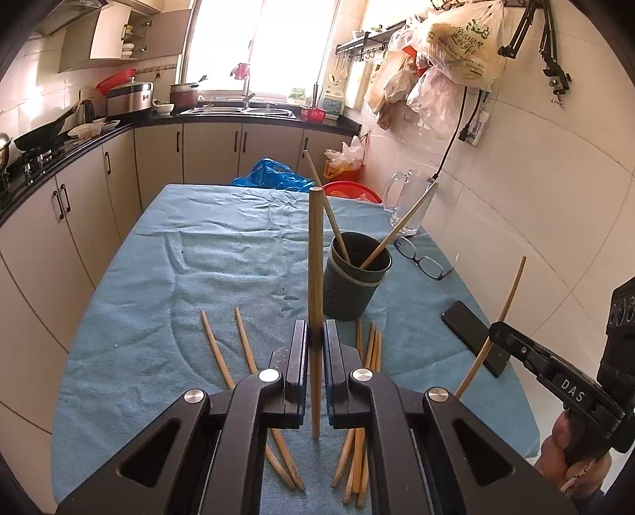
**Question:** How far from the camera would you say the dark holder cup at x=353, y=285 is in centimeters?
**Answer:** It's about 29.3 cm away.

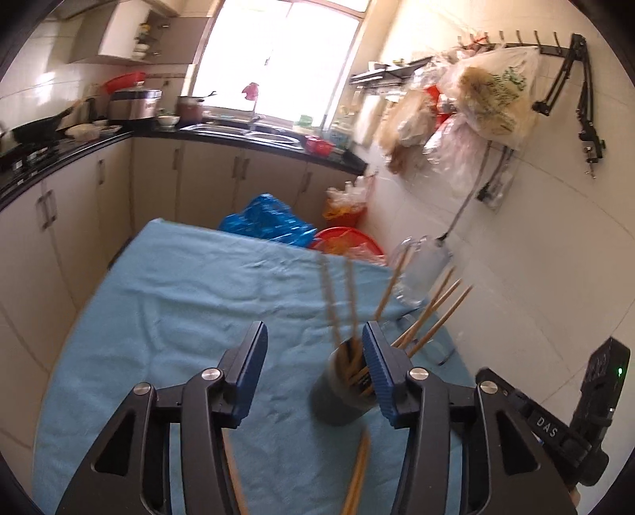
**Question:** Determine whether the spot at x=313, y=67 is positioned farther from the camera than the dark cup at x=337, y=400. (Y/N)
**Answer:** Y

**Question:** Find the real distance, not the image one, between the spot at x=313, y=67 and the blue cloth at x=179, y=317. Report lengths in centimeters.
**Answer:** 194.2 cm or so.

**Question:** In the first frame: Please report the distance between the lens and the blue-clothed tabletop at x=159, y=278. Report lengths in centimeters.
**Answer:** I'd say 31.5 cm.

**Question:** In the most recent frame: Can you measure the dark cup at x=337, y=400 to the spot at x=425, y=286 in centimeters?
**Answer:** Looks like 37.5 cm.

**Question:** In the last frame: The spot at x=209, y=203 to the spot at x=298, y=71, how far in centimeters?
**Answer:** I'd say 122.7 cm.

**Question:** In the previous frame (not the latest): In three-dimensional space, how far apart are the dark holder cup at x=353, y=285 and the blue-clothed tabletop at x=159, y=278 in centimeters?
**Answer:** Approximately 28.4 cm.

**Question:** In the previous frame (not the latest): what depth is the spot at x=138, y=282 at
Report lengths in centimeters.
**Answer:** Its depth is about 29.6 cm.

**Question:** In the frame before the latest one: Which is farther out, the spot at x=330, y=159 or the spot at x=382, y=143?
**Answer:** The spot at x=330, y=159 is farther.

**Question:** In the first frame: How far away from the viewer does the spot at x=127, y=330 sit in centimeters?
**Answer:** Roughly 23.6 cm from the viewpoint.

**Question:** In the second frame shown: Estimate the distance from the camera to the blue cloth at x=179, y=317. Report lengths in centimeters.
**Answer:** I'd estimate 31.5 cm.

